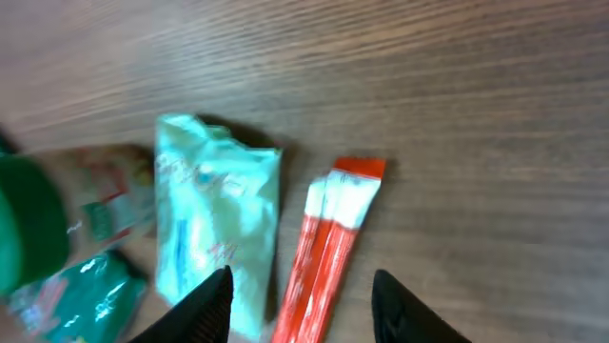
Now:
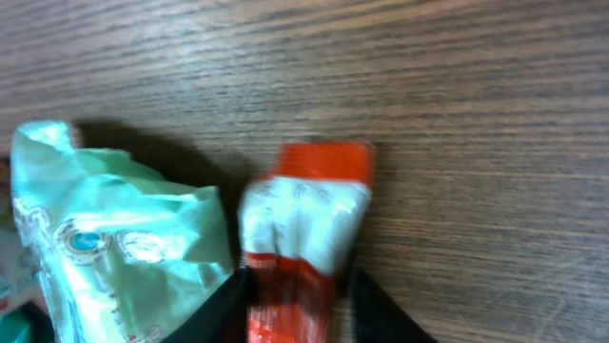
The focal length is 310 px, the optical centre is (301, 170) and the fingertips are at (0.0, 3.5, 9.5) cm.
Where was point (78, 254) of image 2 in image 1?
[199, 185]
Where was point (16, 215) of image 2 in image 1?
[157, 167]
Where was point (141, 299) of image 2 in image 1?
[225, 216]
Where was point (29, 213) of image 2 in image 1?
[169, 163]
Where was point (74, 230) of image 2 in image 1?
[198, 171]
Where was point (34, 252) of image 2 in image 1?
[165, 187]
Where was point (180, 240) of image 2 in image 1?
[257, 181]
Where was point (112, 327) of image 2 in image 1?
[208, 233]
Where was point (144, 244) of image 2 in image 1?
[234, 184]
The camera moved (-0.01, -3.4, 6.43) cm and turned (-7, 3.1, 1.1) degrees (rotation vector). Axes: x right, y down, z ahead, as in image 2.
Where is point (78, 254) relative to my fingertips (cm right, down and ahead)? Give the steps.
Same point in image 1: (199, 185)
Lens distortion: small
Corrected for the turn = (199, 185) rotated by (7, -3.1, -1.1) degrees = (180, 149)
Shift in y = 149 − 254 = -105 px
Pixels from centre = 149 − 170 = -21 px
Depth = (focal length × move down − pixels from centre × move ahead) ÷ shift = (310 × (-3.4) − (-21) × 6.43) ÷ (-105) = (-1054 − (-135.03)) ÷ (-105) = -918.97 ÷ (-105) = 8.8 cm
Right of the camera = (x − centre x) × depth ÷ focal length = (78 − 301) × 8.8 ÷ 310 = -6.3 cm
Down from the camera = (y − centre y) × depth ÷ focal length = (254 − 170) × 8.8 ÷ 310 = 2.4 cm
Offset = (right, down, depth) − fingertips = (-6.3, 2.4, 8.8) − (0.0, 3.5, 9.5) = (-6.3, -1.1, -0.7) cm
Between the fingers? no
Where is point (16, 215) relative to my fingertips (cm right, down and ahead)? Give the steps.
Same point in image 1: (157, 167)
Lens distortion: small
Corrected for the turn = (157, 167) rotated by (7, -3.1, -1.1) degrees = (134, 131)
Shift in x = 134 − 16 = 118 px
Pixels from centre = 134 − 301 = -167 px
Depth = (focal length × move right − pixels from centre × move ahead) ÷ shift = (310 × (-0.01) − (-167) × 6.43) ÷ 118 = (-3.1 − (-1073.81)) ÷ 118 = 1070.71 ÷ 118 = 9.1 cm
Right of the camera ≈ -8.5 cm
Down from the camera ≈ 1.3 cm
Offset = (right, down, depth) − fingertips = (-8.5, 1.3, 9.1) − (0.0, 3.5, 9.5) = (-8.5, -2.2, -0.4) cm
Between the fingers? no
